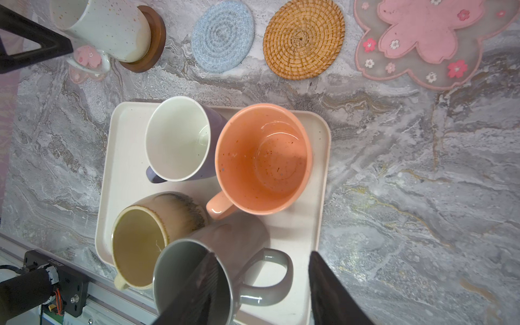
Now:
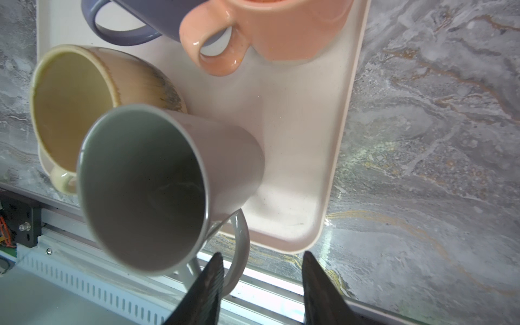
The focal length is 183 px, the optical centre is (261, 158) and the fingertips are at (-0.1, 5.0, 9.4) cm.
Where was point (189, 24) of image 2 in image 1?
[212, 205]
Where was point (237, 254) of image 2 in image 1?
out of view
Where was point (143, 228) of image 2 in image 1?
out of view
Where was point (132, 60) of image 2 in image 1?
[172, 200]
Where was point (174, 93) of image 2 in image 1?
[198, 214]
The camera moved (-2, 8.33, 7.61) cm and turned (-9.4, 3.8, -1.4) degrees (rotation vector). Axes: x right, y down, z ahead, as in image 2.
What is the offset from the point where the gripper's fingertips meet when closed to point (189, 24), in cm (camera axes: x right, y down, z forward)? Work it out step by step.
Match in image 1: (212, 205)
Lens distortion: small, but non-square pixels can throw off triangulation
Depth by eye ~ 10.3 cm
Right of the camera ~ -4.0 cm
Down from the camera ~ -7.1 cm
From the fingertips = (right, down, depth) - fingertips = (-4.0, -7.1, 10.3) - (-0.1, 5.0, 9.4) = (-3.9, -12.1, 0.9) cm
Would the fingertips close on that exact spot? no
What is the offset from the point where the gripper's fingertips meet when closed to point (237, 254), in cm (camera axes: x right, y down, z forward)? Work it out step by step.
Match in image 1: out of view, so can't triangulate
Depth by eye ~ 13.7 cm
Right of the camera ~ -1.8 cm
Down from the camera ~ 6.8 cm
From the fingertips = (right, down, depth) - fingertips = (-1.8, 6.8, 13.7) - (-0.1, 5.0, 9.4) = (-1.7, 1.8, 4.3) cm
Would the fingertips close on that exact spot? no
